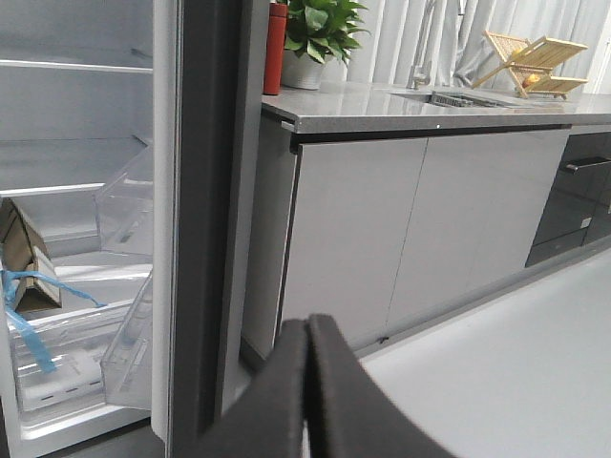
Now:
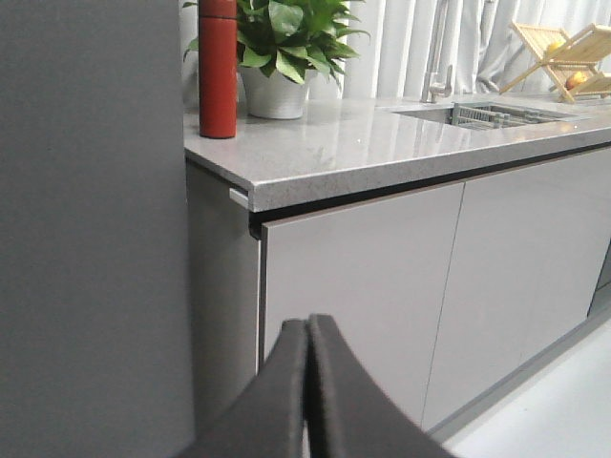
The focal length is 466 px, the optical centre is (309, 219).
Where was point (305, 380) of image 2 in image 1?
on the gripper
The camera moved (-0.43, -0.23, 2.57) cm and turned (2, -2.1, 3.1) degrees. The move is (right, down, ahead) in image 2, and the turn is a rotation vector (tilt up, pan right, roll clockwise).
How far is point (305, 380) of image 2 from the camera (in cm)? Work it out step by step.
Match in image 1: it moves with the camera, so can't triangulate
Depth by eye ≈ 8.8 cm
